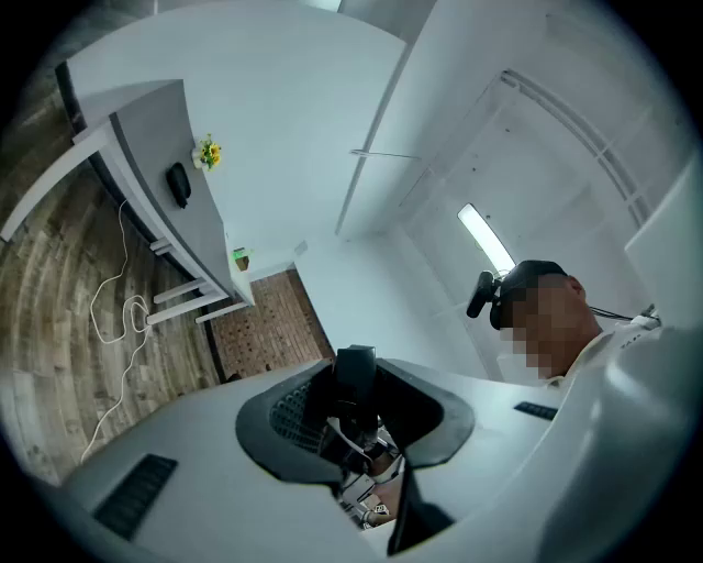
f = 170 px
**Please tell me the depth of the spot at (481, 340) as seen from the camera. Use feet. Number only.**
6.4

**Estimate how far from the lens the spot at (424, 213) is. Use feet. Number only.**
7.0

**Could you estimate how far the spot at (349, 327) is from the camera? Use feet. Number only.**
6.6

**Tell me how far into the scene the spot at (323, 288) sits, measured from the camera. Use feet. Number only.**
7.0

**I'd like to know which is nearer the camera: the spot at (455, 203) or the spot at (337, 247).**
spot at (455, 203)

